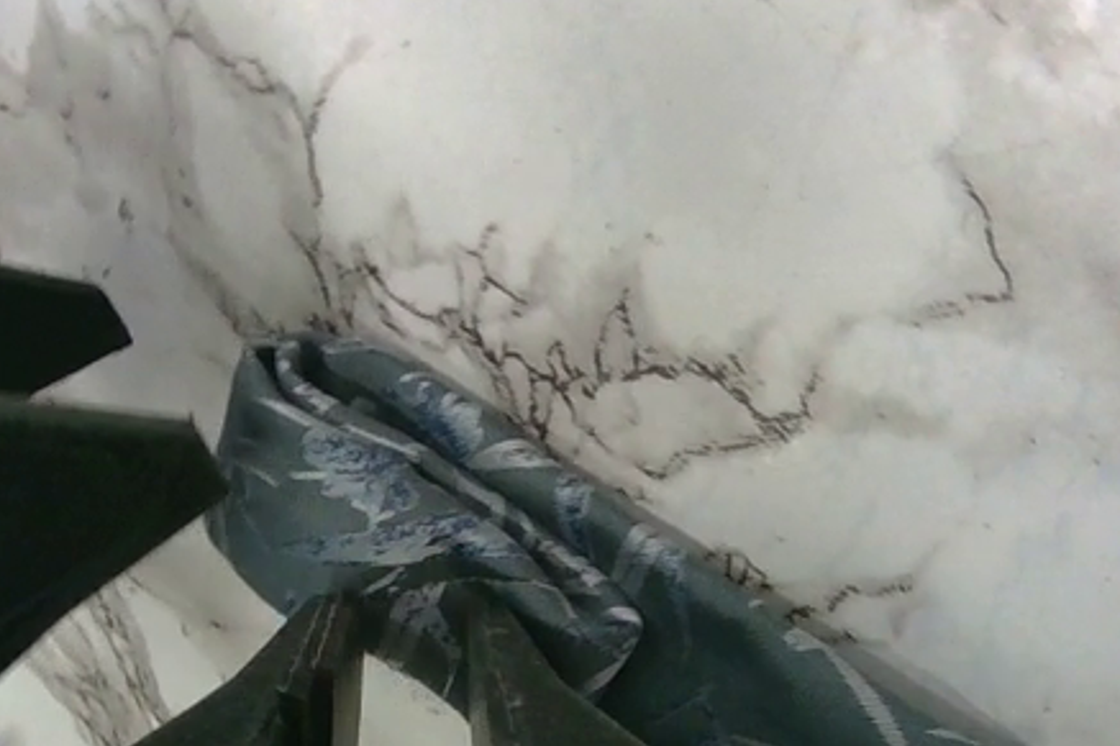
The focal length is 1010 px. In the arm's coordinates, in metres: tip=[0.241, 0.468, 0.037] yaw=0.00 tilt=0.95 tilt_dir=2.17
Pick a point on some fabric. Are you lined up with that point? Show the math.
Fabric: pixel (385, 485)
Where the gripper would land if it went straight down: (409, 623)
Gap right in the picture: about -0.005 m
Gap up in the picture: about 0.020 m
Picture right, in the arm's axes = (cos(yaw), sin(yaw)) = (cos(0.00), sin(0.00)) = (1.000, 0.000)
Picture up, in the arm's axes = (-sin(yaw), cos(yaw)) = (0.000, 1.000)
Move = gap right * picture right + gap up * picture up = -0.005 * (1.000, 0.000) + 0.020 * (0.000, 1.000) = (-0.005, 0.020) m
Goal = tip + move = (0.241, 0.468) + (-0.005, 0.020) = (0.236, 0.488) m
Length of the move = sqrt((-0.005)^2 + 0.020^2) = 0.021 m
Lined up (within 0.02 m)? 0.021 >= 0.02, so no
